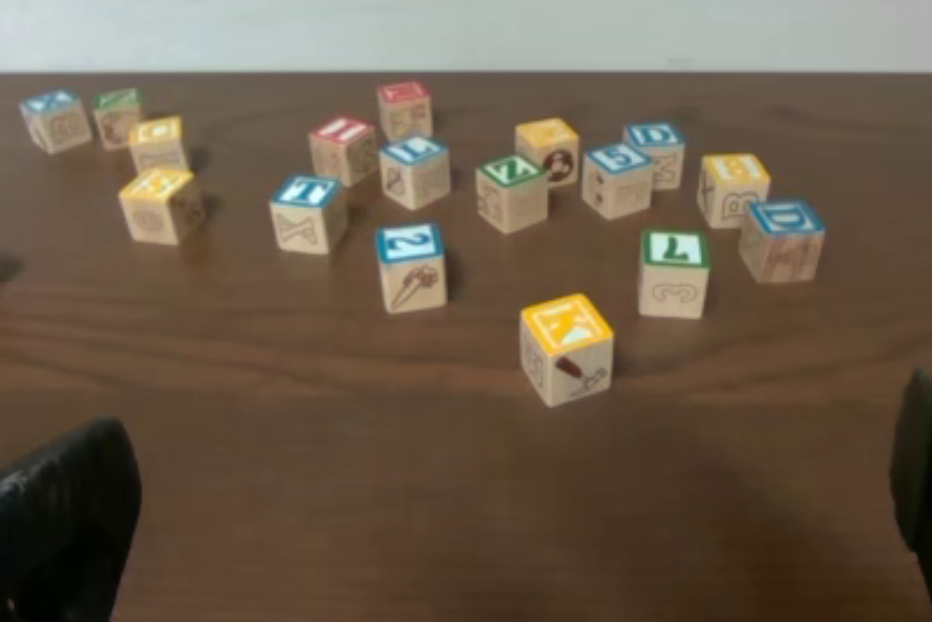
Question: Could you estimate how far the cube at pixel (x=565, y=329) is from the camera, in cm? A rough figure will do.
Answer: 31 cm

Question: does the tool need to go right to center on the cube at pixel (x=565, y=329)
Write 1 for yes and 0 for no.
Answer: 1

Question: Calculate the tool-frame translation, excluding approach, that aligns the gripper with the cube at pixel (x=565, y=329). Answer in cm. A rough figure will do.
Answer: 2 cm right / 10 cm down

